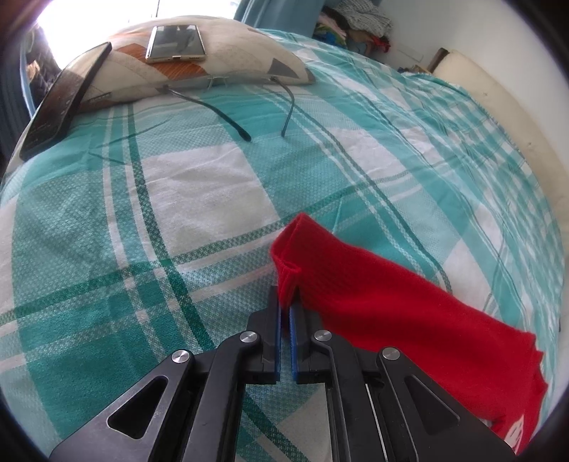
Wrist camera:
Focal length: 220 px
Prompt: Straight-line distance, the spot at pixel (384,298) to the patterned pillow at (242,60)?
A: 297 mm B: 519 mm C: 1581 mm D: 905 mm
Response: A

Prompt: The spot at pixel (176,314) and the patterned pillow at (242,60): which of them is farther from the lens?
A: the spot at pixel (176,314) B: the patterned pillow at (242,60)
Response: B

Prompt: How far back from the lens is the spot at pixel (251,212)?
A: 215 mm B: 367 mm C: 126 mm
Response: C

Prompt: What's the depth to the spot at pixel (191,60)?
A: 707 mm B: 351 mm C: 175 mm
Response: C

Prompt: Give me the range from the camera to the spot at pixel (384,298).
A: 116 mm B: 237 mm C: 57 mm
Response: A

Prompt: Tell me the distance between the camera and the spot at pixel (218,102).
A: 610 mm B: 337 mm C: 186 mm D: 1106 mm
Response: C

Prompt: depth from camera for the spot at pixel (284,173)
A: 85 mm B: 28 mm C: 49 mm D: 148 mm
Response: D

